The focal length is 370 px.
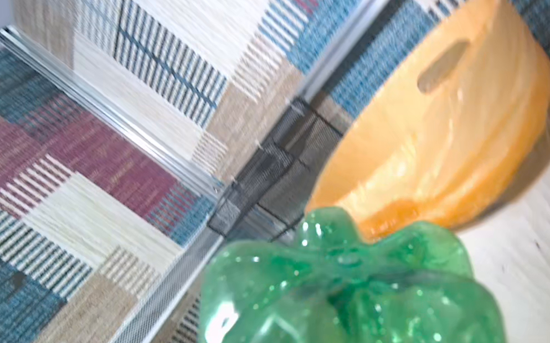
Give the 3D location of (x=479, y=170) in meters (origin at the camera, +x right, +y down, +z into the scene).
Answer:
(0.154, -0.002, 0.260)

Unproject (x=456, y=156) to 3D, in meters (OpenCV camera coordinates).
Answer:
(0.133, -0.011, 0.258)

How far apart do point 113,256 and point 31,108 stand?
1.140 ft

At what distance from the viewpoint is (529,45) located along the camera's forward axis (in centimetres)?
28.2

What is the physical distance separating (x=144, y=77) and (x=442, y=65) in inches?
24.80

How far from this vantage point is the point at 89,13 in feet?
2.727

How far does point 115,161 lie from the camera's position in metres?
0.953

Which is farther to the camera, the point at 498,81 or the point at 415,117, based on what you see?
the point at 415,117

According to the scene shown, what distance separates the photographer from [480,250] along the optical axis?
288 mm

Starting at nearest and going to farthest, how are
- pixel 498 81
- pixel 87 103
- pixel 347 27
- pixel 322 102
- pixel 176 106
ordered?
pixel 498 81 → pixel 347 27 → pixel 322 102 → pixel 176 106 → pixel 87 103

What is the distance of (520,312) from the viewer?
31.2cm

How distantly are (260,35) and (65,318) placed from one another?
1.974ft

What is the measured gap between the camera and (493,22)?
0.268m

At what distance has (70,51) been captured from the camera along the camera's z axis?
928 mm

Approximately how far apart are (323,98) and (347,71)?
0.219 feet

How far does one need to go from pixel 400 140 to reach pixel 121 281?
63.5cm

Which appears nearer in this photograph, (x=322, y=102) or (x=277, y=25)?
(x=277, y=25)

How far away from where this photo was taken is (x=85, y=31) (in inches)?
34.26

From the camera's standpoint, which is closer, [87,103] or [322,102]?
[322,102]

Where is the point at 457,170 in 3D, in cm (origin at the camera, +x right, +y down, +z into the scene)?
(13.6, -0.1, 26.0)

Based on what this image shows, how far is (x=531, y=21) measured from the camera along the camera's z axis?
480 millimetres

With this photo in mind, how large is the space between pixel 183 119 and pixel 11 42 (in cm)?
38.5

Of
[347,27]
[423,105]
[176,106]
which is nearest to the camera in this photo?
[423,105]
